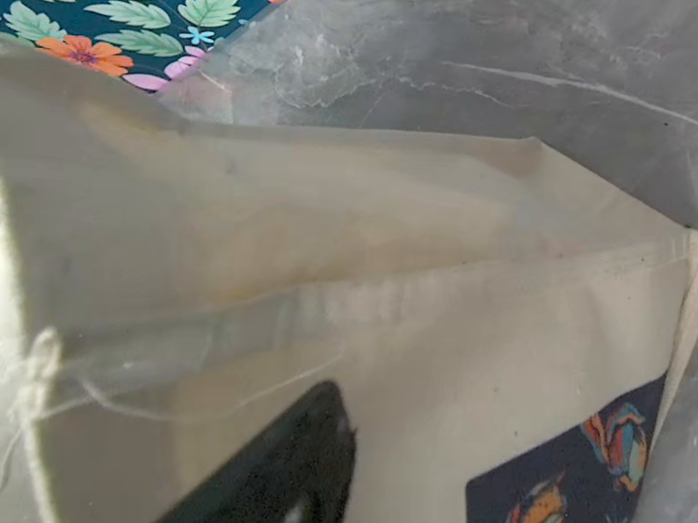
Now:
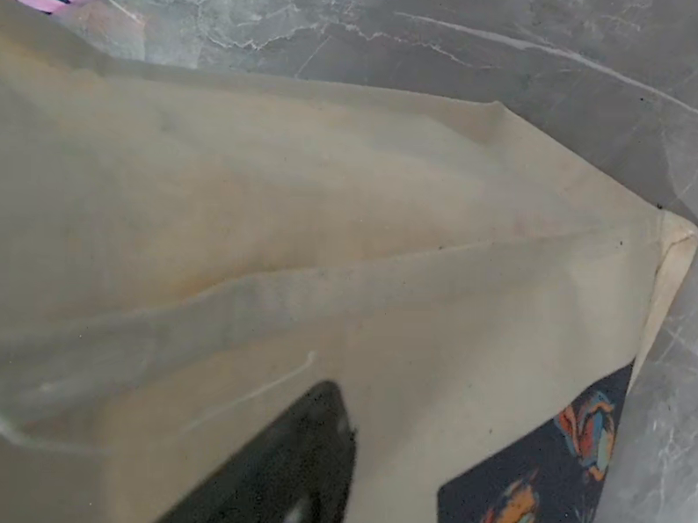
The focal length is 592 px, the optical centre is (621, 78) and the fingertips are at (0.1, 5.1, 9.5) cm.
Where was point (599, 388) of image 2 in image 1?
[627, 401]
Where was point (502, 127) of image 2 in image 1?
[538, 161]
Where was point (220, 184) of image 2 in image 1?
[272, 212]
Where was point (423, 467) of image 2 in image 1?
[451, 461]
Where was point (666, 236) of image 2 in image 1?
[694, 254]
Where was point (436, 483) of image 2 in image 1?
[464, 477]
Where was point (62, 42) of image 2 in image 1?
[151, 110]
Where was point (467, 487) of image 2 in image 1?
[494, 483]
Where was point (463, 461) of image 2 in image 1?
[490, 459]
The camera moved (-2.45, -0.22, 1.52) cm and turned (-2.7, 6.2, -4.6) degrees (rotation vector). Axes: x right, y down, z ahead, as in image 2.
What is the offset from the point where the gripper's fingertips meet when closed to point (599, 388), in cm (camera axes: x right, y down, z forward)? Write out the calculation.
Match in image 1: (627, 401)
Lens distortion: small
Without the rotation = (627, 401) rotated by (2.7, -6.2, 4.6) degrees = (539, 365)
Disparity in x = 539 - 599 = -60 px
Pixels from centre = 539 - 621 = -82 px
Depth = (focal length × move right - pixels from centre × move ahead) / disparity = (592 × (-2.45) - (-82) × 1.52) / (-60) = (-1450.4 - (-124.64)) / (-60) = -1325.76 / (-60) = 22.1 cm
Right of the camera ≈ -0.9 cm
Down from the camera ≈ 10.8 cm
From the fingertips = (right, down, depth) - fingertips = (-0.9, 10.8, 22.1) - (0.1, 5.1, 9.5) = (-1.0, 5.7, 12.6) cm
If I closed now, would that point be between the fingertips? no
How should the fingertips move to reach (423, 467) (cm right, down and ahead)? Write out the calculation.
Match in image 1: (451, 461)
Lens distortion: small
Without the rotation = (451, 461) rotated by (2.7, -6.2, 4.6) degrees = (355, 420)
Disparity in x = 355 - 423 = -68 px
Pixels from centre = 355 - 621 = -266 px
Depth = (focal length × move right - pixels from centre × move ahead) / disparity = (592 × (-2.45) - (-266) × 1.52) / (-68) = (-1450.4 - (-404.32)) / (-68) = -1046.08 / (-68) = 15.4 cm
Right of the camera ≈ -5.2 cm
Down from the camera ≈ 9.5 cm
From the fingertips = (right, down, depth) - fingertips = (-5.2, 9.5, 15.4) - (0.1, 5.1, 9.5) = (-5.3, 4.4, 5.9) cm
If I closed now, would that point be between the fingertips? no
